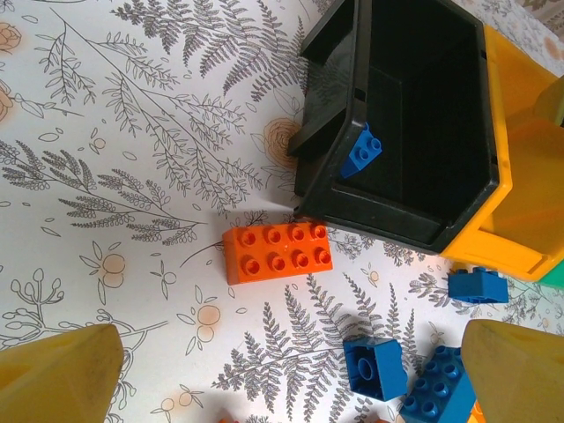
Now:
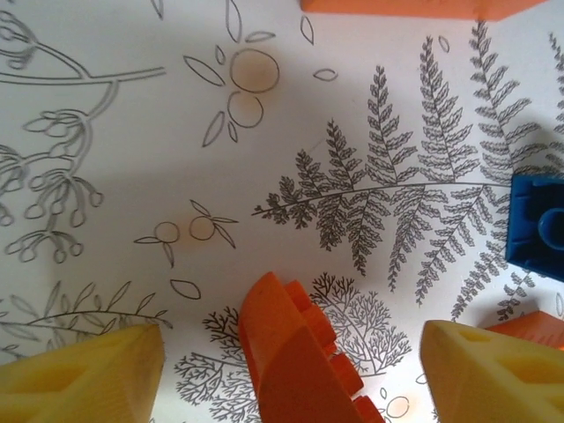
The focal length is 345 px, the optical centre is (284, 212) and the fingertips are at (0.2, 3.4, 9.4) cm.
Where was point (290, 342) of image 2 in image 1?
out of view
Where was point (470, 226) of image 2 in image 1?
[326, 373]
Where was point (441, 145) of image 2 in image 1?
[303, 333]
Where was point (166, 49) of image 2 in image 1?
[168, 312]
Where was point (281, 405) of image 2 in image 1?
out of view
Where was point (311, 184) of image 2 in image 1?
[239, 365]
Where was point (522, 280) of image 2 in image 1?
[364, 401]
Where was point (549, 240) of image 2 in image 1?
[363, 375]
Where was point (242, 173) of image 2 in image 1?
[205, 365]
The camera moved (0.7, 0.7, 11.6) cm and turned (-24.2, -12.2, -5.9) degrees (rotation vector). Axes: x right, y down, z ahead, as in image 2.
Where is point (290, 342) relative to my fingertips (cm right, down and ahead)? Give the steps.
Same point in image 1: out of view, so can't triangulate
Depth ≈ 7.6 cm
Right of the camera = (x - centre x) * depth / focal length = (290 - 284) * 7.6 / 345 = 0.1 cm
Down from the camera = (y - centre y) * depth / focal length = (342 - 212) * 7.6 / 345 = 2.9 cm
Offset = (right, down, depth) - fingertips = (0.1, 2.9, 7.6) - (0.2, 3.4, 9.4) = (-0.1, -0.5, -1.8) cm
Would closing now pinch that exact spot? maybe
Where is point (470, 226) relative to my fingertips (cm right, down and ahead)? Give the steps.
Same point in image 1: (326, 373)
Lens distortion: small
Without the rotation = (326, 373) rotated by (24.2, 12.2, 5.9) degrees = (388, 227)
Disparity in x = 388 - 470 = -82 px
Pixels from centre = 388 - 284 = 104 px
Depth = (focal length * move right - pixels from centre * move ahead) / disparity = (345 * 0.7 - 104 * 11.6) / (-82) = (241.5 - 1206.4) / (-82) = -964.9 / (-82) = 11.8 cm
Right of the camera = (x - centre x) * depth / focal length = (470 - 284) * 11.8 / 345 = 6.4 cm
Down from the camera = (y - centre y) * depth / focal length = (226 - 212) * 11.8 / 345 = 0.5 cm
Offset = (right, down, depth) - fingertips = (6.4, 0.5, 11.8) - (0.2, 3.4, 9.4) = (6.2, -2.9, 2.4) cm
Would closing now pinch that exact spot? no
